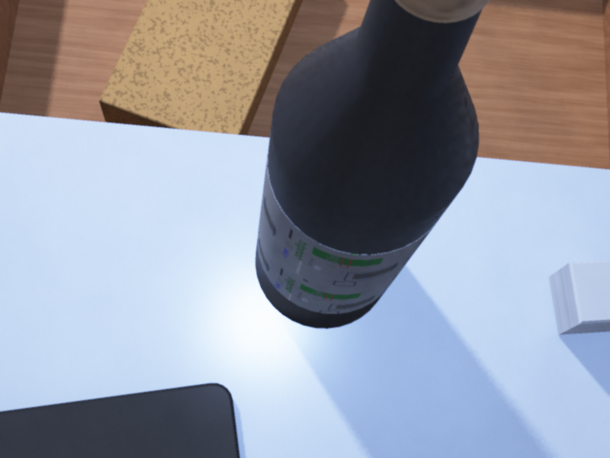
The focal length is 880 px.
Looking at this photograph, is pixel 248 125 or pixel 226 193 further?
pixel 248 125

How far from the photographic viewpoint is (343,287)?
0.39 metres

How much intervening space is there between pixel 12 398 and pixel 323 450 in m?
0.17

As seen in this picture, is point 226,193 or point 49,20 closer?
point 226,193

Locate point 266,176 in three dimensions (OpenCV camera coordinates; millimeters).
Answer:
(-16, -21, 358)

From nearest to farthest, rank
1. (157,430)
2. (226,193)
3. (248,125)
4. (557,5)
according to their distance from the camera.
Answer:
(157,430)
(226,193)
(248,125)
(557,5)

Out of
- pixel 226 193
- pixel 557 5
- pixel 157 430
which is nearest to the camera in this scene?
pixel 157 430

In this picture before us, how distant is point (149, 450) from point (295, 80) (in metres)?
0.23

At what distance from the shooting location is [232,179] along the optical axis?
0.51 meters

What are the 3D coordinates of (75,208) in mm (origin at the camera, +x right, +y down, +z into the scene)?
(-129, -11, 494)

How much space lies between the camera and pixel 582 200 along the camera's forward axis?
0.52 m

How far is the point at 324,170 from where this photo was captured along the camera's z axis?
0.30 metres

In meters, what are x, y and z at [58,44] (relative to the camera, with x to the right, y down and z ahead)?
(-0.173, -0.129, 0.619)

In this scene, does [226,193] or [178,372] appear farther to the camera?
[226,193]

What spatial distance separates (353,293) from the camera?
40.7 cm

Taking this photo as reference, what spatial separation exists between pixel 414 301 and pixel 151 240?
0.495 ft

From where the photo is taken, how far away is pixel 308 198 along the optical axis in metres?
0.31

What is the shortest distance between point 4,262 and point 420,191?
275mm

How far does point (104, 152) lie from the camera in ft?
1.66

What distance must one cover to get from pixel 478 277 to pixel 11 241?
26.1 cm

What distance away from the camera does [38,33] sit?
2.036ft

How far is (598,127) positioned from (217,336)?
13.00 inches

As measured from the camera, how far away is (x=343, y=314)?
0.45 metres
